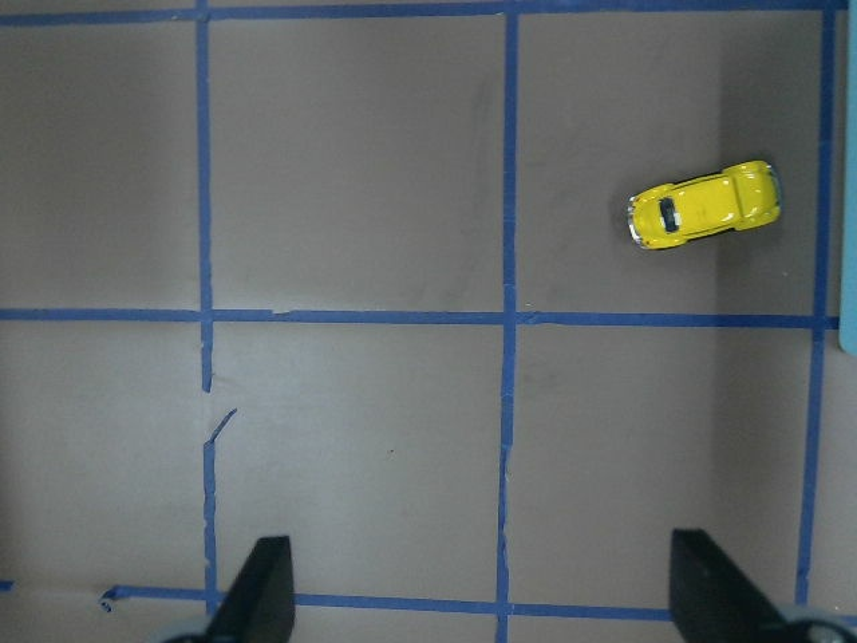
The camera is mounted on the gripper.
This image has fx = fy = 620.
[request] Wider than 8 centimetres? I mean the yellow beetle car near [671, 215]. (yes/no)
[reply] No
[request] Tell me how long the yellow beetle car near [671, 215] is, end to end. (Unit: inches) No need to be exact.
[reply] 4 inches
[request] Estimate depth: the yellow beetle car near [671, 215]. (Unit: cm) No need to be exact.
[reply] 45 centimetres
